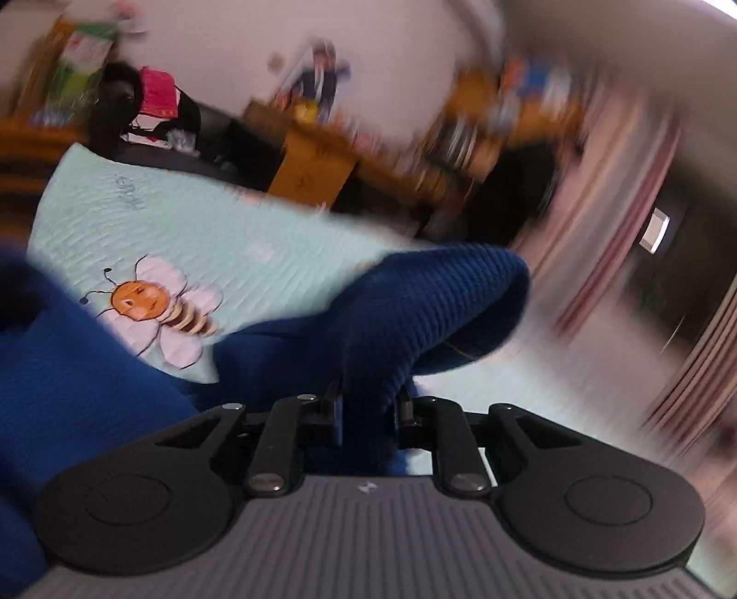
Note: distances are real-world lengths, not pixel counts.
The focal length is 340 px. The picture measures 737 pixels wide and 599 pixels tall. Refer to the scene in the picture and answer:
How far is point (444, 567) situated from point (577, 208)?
259.4cm

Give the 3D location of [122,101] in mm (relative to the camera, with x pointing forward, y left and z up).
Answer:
(839, 893, 719)

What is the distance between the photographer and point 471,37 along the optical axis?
2067 millimetres

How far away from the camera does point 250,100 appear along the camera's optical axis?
152.9 centimetres

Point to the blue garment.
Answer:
(69, 378)

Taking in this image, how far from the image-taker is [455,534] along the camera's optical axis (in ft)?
0.14

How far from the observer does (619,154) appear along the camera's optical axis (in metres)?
1.85

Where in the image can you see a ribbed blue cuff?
[429,304]

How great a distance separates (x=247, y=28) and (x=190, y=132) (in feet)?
2.14

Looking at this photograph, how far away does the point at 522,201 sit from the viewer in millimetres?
2092

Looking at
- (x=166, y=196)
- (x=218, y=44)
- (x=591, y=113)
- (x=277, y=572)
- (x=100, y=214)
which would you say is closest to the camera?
(x=277, y=572)

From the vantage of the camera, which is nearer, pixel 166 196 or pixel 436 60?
pixel 166 196

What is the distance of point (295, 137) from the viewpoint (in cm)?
133.9

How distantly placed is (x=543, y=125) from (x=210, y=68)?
2123 millimetres

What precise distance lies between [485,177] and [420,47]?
3.494 ft

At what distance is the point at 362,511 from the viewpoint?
0.05m

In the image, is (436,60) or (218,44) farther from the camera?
(436,60)

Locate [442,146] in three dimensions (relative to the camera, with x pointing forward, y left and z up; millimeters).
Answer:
(2426, -560, 1183)

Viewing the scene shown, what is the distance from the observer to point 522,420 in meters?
0.08
